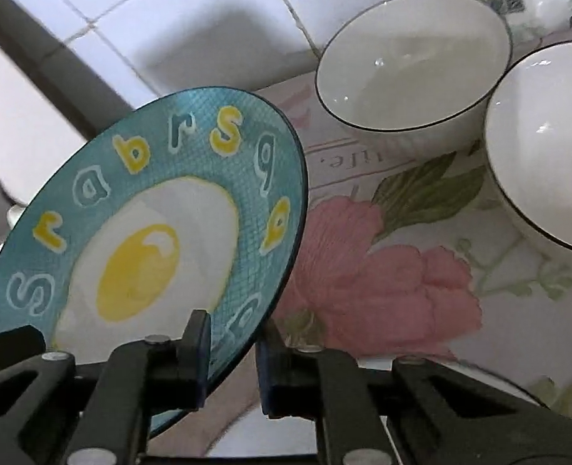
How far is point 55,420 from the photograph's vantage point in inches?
2.82

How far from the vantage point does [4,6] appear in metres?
0.309

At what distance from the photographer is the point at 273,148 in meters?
0.184

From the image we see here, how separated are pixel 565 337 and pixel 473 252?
7.1 centimetres

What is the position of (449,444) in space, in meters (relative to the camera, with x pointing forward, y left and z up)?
(0.062, -0.025, -0.031)

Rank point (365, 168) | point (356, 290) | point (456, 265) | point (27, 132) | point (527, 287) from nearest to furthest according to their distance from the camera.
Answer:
point (527, 287) → point (456, 265) → point (356, 290) → point (365, 168) → point (27, 132)

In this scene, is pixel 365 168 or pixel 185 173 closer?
pixel 185 173

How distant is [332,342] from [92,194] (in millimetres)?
159

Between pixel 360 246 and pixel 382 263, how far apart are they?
2.0 cm

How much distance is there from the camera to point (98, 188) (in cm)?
24.5

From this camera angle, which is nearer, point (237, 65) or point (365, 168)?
point (365, 168)

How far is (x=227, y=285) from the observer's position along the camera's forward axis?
0.176 meters

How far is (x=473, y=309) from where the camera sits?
0.742 feet

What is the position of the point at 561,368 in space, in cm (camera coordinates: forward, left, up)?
(18.9, -13.5, -6.5)

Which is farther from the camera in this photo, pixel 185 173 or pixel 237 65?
pixel 237 65

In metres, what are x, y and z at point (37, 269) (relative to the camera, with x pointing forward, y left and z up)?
(0.230, 0.136, -0.021)

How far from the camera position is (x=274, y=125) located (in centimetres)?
18.4

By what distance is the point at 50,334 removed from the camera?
0.688 ft

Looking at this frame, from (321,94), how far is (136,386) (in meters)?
0.223

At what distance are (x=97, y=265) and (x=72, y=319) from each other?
0.104 ft

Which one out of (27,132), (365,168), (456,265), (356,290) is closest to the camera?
(456,265)

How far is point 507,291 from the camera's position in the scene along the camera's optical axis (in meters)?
0.222

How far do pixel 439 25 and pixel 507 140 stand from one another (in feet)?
0.365
